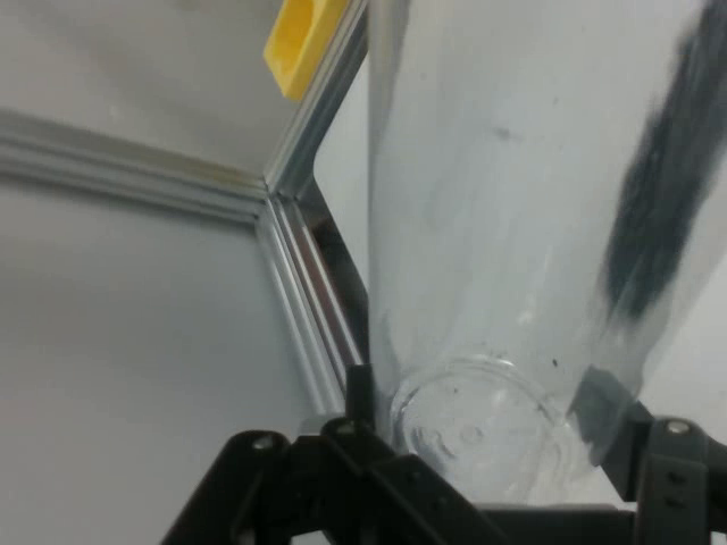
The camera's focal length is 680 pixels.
**How far from the point at <126, 371> is the point at <17, 135>? Give it in cm.**
32.8 cm.

**how far away is the point at <77, 28> from the camera in this shot
Give it in cm.**
121.9 cm.

**What's the z-distance of the point at <126, 371> from the camera? Give it in cm.**
71.5 cm.

**Measure the point at <165, 282> to the point at <230, 25>, straight line. Give it in cm.**
93.6 cm.

**closest to cam between the point at <165, 282> and the point at <230, 25>?**
The point at <165, 282>.

**Please estimate how far the point at <184, 332> lies from the point at <77, 28>. Give it in cm.**
71.4 cm.

**Depth of the point at <277, 310> from the viewer? Give it in cm.**
91.9 cm.

**Give me the depth of the point at <17, 135>. Give it in cm.**
81.8 cm.

